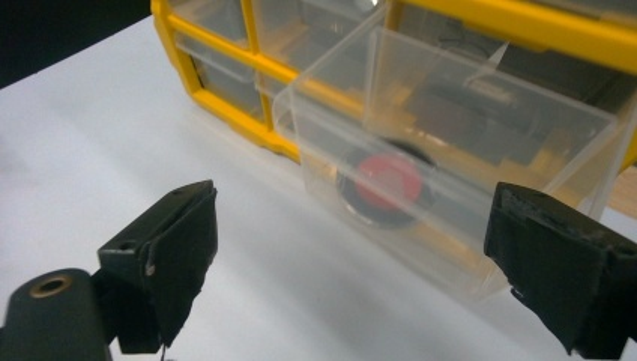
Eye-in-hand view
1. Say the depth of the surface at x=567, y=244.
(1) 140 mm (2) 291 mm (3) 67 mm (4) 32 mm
3
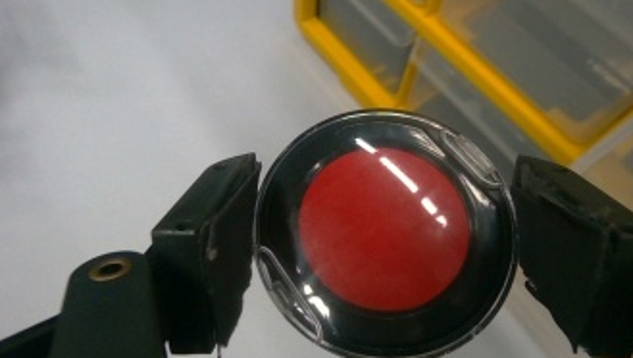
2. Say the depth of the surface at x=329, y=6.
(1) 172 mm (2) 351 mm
2
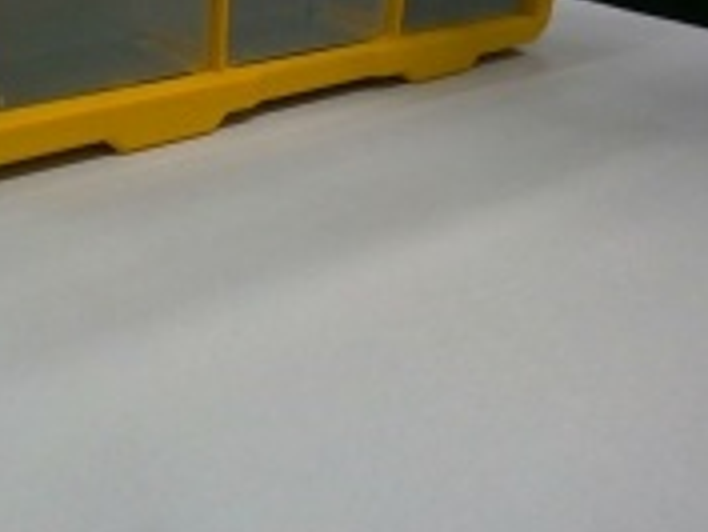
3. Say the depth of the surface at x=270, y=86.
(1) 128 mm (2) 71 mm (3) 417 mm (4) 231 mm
3
